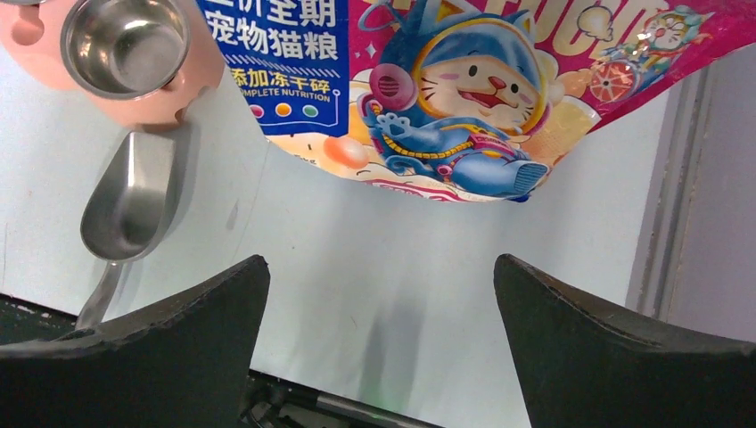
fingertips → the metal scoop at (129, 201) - 39.2 centimetres
